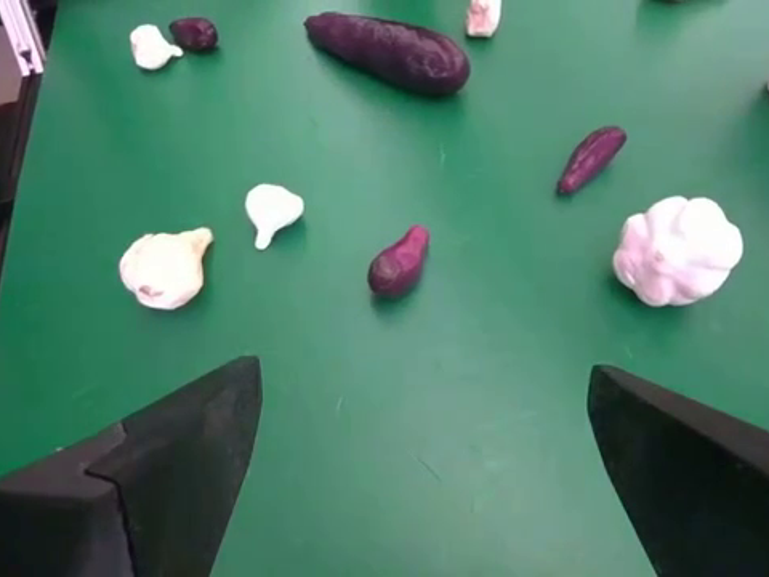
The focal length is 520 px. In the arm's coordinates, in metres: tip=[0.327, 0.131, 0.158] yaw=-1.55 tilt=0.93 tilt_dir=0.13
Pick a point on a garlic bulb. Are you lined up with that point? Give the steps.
Garlic bulb: pixel (680, 247)
Going straight down, the gripper lands at: (454, 509)
Gap right in the picture ≈ 0.122 m
Gap up in the picture ≈ 0.114 m
Picture right, in the arm's axes = (cos(yaw), sin(yaw)) = (cos(-1.55), sin(-1.55)) = (0.021, -1.000)
Picture up, in the arm's axes = (-sin(yaw), cos(yaw)) = (1.000, 0.021)
Move = gap right × picture right + gap up × picture up = 0.122 × (0.021, -1.000) + 0.114 × (1.000, 0.021) = (0.117, -0.120) m
Target = tip + move = (0.327, 0.131) + (0.117, -0.120) = (0.444, 0.011) m
Distance to move = √(0.117² + (-0.120)²) = 0.168 m
Lined up (within 0.02 m)? 0.168 ≥ 0.02, so no
